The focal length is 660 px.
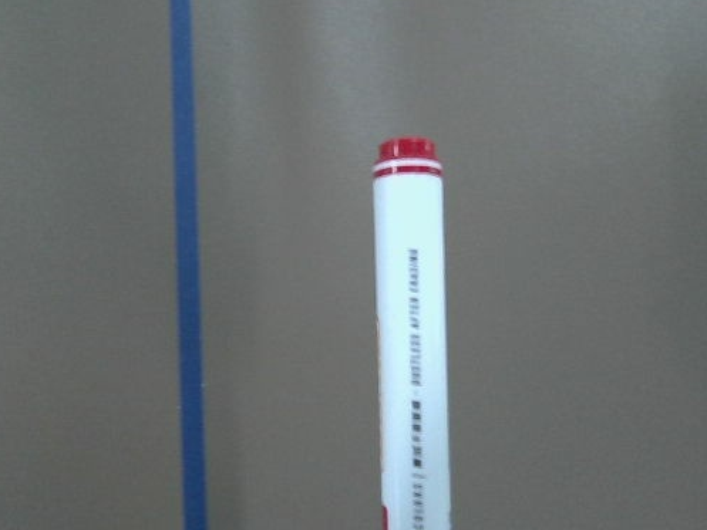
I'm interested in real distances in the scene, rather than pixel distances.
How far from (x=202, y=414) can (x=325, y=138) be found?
5.37 inches

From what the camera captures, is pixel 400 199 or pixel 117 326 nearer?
pixel 400 199

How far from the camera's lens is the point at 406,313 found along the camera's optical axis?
0.401ft

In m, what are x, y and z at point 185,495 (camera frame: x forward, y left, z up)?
(0.289, 0.074, -0.102)

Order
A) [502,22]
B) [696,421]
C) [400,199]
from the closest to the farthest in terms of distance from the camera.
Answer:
1. [400,199]
2. [696,421]
3. [502,22]

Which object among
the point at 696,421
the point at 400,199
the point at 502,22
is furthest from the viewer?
the point at 502,22

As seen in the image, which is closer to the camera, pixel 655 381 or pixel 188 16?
pixel 655 381

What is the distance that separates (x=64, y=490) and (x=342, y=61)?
231mm

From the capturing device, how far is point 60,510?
11.50 inches

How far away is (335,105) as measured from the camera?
308 millimetres

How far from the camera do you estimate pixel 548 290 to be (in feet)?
0.957

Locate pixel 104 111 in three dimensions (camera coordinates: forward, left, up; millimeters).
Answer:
(313, 115, 71)

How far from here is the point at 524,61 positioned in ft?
1.001

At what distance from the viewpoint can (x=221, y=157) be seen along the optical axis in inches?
12.09

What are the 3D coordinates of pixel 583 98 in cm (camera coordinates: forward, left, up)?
(30.1, -10.5, 7.6)

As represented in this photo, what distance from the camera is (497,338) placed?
0.290 meters

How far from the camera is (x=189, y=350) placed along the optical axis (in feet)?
0.974

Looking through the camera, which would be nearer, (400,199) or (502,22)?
(400,199)

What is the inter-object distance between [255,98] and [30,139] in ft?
0.350

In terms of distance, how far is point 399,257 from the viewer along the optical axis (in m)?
0.123

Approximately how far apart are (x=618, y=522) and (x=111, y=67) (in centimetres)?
30.7

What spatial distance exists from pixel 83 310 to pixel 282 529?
0.133 m
